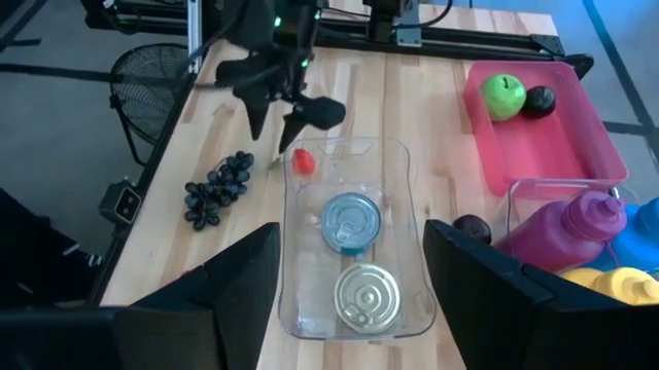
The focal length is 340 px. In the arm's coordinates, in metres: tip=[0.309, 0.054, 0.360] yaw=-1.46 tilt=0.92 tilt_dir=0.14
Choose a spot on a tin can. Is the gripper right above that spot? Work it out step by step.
Tin can: pixel (367, 288)
Spot straight below the gripper: (345, 352)
Gap right in the picture: about 0.028 m
Gap up in the picture: about 0.068 m
Picture right, in the arm's axes = (cos(yaw), sin(yaw)) = (cos(-1.46), sin(-1.46)) = (0.111, -0.994)
Picture up, in the arm's axes = (-sin(yaw), cos(yaw)) = (0.994, 0.111)
Move = gap right * picture right + gap up * picture up = 0.028 * (0.111, -0.994) + 0.068 * (0.994, 0.111) = (0.071, -0.020) m
New position = tip + move = (0.309, 0.054) + (0.071, -0.020) = (0.380, 0.034) m
Length of the move = sqrt(0.071^2 + (-0.020)^2) = 0.074 m
Lined up (within 0.02 m)? 0.074 >= 0.02, so no
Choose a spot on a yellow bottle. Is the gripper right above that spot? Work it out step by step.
Yellow bottle: pixel (625, 283)
Spot straight below the gripper: (345, 352)
Gap right in the picture: about 0.245 m
Gap up in the picture: about 0.039 m
Picture right, in the arm's axes = (cos(yaw), sin(yaw)) = (cos(-1.46), sin(-1.46)) = (0.111, -0.994)
Picture up, in the arm's axes = (-sin(yaw), cos(yaw)) = (0.994, 0.111)
Move = gap right * picture right + gap up * picture up = 0.245 * (0.111, -0.994) + 0.039 * (0.994, 0.111) = (0.066, -0.239) m
New position = tip + move = (0.309, 0.054) + (0.066, -0.239) = (0.375, -0.185) m
Length of the move = sqrt(0.066^2 + (-0.239)^2) = 0.248 m
Lined up (within 0.02 m)? 0.248 >= 0.02, so no
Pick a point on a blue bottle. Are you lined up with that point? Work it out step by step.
Blue bottle: pixel (634, 245)
Spot straight below the gripper: (345, 352)
Gap right in the picture: about 0.311 m
Gap up in the picture: about 0.092 m
Picture right, in the arm's axes = (cos(yaw), sin(yaw)) = (cos(-1.46), sin(-1.46)) = (0.111, -0.994)
Picture up, in the arm's axes = (-sin(yaw), cos(yaw)) = (0.994, 0.111)
Move = gap right * picture right + gap up * picture up = 0.311 * (0.111, -0.994) + 0.092 * (0.994, 0.111) = (0.126, -0.299) m
New position = tip + move = (0.309, 0.054) + (0.126, -0.299) = (0.435, -0.245) m
Length of the move = sqrt(0.126^2 + (-0.299)^2) = 0.324 m
Lined up (within 0.02 m)? 0.324 >= 0.02, so no
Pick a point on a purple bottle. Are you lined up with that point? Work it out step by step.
Purple bottle: pixel (559, 239)
Spot straight below the gripper: (345, 352)
Gap right in the picture: about 0.231 m
Gap up in the picture: about 0.097 m
Picture right, in the arm's axes = (cos(yaw), sin(yaw)) = (cos(-1.46), sin(-1.46)) = (0.111, -0.994)
Picture up, in the arm's axes = (-sin(yaw), cos(yaw)) = (0.994, 0.111)
Move = gap right * picture right + gap up * picture up = 0.231 * (0.111, -0.994) + 0.097 * (0.994, 0.111) = (0.122, -0.219) m
New position = tip + move = (0.309, 0.054) + (0.122, -0.219) = (0.431, -0.165) m
Length of the move = sqrt(0.122^2 + (-0.219)^2) = 0.251 m
Lined up (within 0.02 m)? 0.251 >= 0.02, so no
